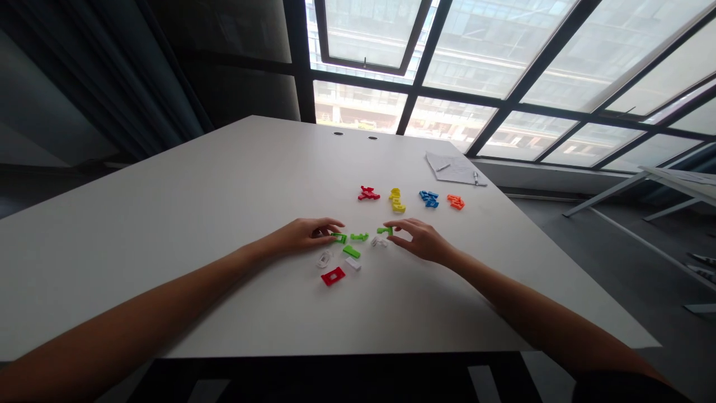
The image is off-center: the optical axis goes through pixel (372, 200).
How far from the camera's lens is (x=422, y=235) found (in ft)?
1.080

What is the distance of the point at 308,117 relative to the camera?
1530mm

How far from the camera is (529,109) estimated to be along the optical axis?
1.497 meters

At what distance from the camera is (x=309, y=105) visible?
144.9 cm

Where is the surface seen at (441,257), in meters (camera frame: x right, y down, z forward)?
(0.124, 0.136, 0.315)

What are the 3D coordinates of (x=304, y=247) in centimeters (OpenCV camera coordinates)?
(-12.8, 11.6, 32.8)

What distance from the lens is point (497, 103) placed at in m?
1.473

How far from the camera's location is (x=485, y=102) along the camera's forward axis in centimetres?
144.9

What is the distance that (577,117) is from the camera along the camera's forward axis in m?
1.592

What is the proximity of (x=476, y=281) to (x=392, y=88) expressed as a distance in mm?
1624

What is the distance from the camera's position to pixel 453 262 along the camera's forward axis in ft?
1.019

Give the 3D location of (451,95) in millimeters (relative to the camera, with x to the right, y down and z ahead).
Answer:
(623, -1108, 1381)

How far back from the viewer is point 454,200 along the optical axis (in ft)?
1.897
